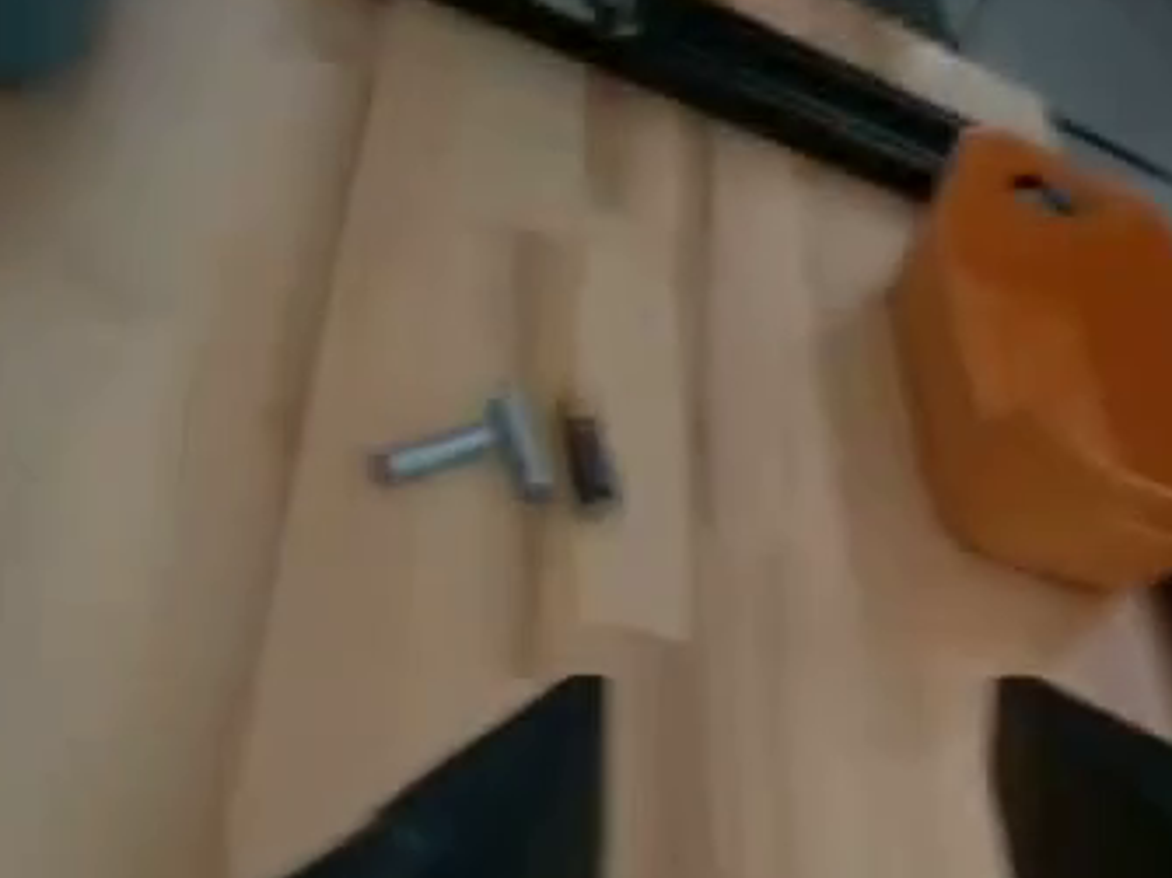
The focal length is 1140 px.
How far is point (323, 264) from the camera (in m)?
0.395
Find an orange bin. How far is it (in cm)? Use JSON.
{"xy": [1086, 494], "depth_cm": 42.7}
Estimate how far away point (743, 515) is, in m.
0.425
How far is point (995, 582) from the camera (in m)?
0.473
